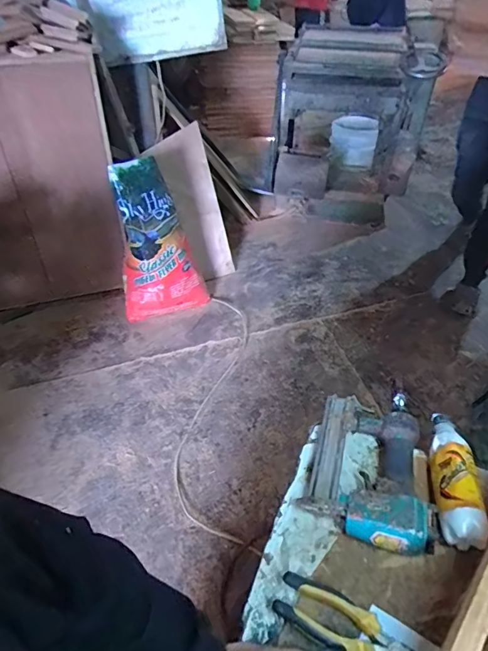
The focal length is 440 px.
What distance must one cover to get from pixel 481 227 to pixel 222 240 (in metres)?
1.272

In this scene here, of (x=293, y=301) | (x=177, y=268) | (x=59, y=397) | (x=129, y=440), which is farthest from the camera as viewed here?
(x=293, y=301)

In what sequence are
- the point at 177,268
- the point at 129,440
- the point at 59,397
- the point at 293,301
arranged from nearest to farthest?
the point at 129,440 → the point at 59,397 → the point at 177,268 → the point at 293,301

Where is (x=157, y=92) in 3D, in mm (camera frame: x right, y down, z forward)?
(-438, -1185, 2237)

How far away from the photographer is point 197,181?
2223mm

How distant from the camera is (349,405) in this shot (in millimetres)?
713

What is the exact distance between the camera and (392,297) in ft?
7.136

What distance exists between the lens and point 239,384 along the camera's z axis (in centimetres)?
177.7

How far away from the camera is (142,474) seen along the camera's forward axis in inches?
59.22

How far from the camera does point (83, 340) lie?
2.023 m

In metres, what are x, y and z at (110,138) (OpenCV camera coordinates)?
(-0.623, -0.870, 2.046)

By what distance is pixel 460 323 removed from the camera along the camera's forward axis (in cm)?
203.0

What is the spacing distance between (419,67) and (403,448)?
2146 millimetres

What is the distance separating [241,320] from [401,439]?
1449mm

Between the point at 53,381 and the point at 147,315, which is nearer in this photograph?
the point at 53,381

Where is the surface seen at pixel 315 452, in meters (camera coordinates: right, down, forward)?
(0.108, 0.193, 0.669)

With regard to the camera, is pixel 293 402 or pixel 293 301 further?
pixel 293 301

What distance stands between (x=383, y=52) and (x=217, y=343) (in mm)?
1724

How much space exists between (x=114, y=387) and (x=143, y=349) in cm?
22.9

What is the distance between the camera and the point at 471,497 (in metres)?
0.566

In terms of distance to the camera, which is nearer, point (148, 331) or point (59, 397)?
point (59, 397)

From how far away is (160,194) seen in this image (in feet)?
6.267

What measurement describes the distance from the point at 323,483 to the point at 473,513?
0.620 ft
